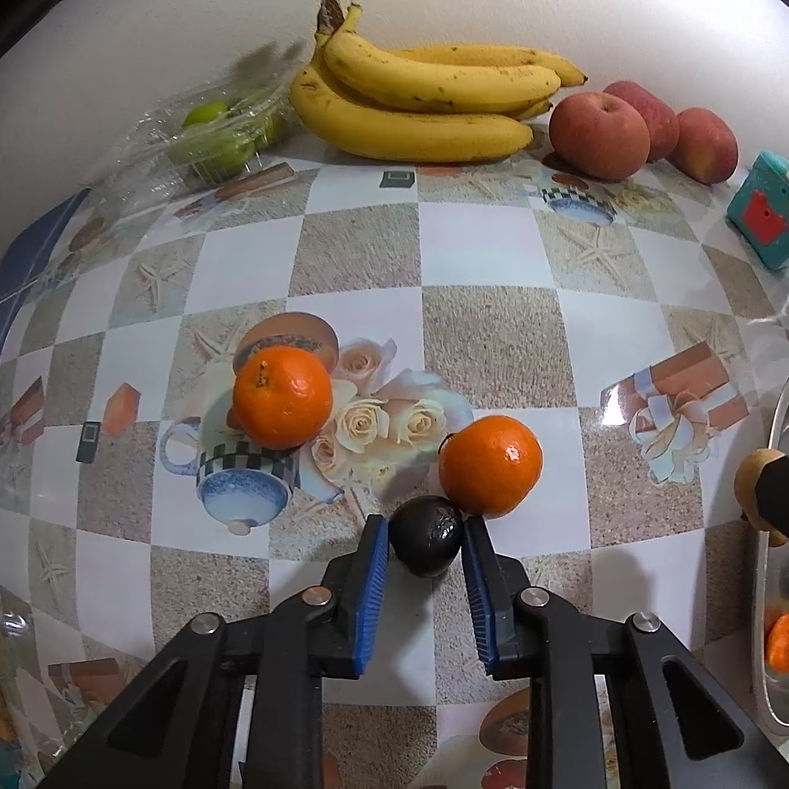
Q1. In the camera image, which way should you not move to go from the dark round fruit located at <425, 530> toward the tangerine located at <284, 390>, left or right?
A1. right

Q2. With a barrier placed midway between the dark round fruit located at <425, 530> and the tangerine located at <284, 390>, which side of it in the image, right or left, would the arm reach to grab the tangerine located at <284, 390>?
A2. left

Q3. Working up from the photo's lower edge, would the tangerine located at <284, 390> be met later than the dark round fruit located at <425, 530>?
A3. yes

